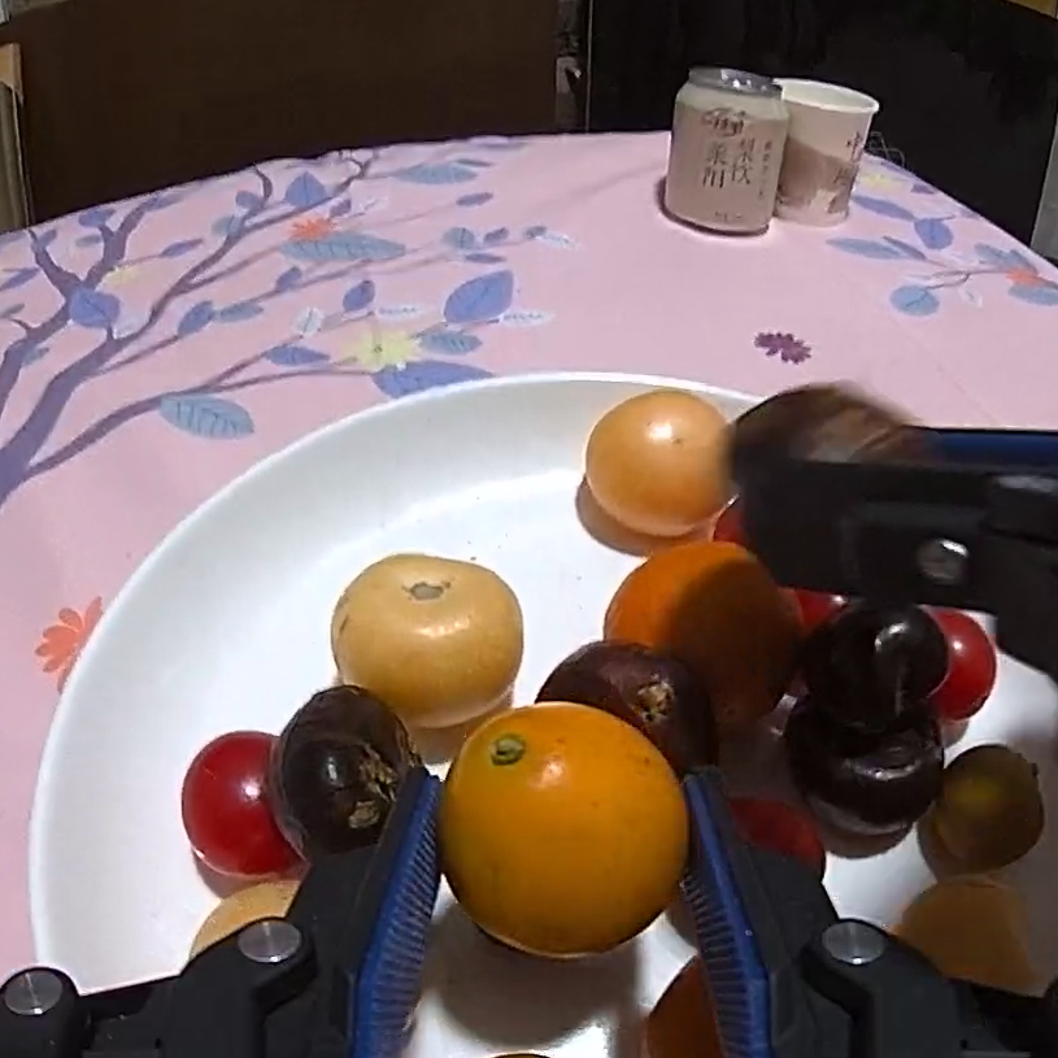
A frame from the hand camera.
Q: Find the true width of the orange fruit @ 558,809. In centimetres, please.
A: Around 3.5 centimetres, I'd say.
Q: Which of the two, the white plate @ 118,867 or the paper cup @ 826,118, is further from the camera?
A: The paper cup.
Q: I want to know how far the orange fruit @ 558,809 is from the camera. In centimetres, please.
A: The camera is 10.1 centimetres from the orange fruit @ 558,809.
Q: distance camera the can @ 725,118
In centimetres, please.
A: Its depth is about 37.0 centimetres.
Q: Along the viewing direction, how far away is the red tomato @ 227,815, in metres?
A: About 0.142 metres from the camera.
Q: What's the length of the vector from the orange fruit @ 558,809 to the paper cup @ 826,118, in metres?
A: approx 0.448 metres
